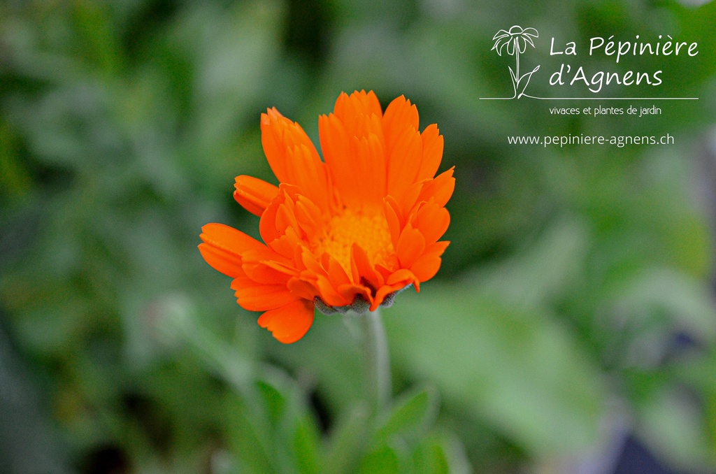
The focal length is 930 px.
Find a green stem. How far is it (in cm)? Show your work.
Position in the image: (376, 361)
Opposite edges: (371, 312), (380, 412)
Apparent span = sqrt((380 - 371)^2 + (412 - 312)^2) = 100 px
Actual span: about 2.5 cm
Depth = focal length * actual span / apparent span = 930 * 2.5 / 100 = 23.2 cm
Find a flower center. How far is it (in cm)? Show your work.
Position in the image: (357, 234)
Opposite edges: (319, 241), (389, 233)
Apparent span = sqrt((389 - 319)^2 + (241 - 233)^2) = 70 px
Actual span: about 1.5 cm
Depth = focal length * actual span / apparent span = 930 * 1.5 / 70 = 19.9 cm
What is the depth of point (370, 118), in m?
0.182
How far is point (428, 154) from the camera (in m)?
0.179
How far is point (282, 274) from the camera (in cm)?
17.7
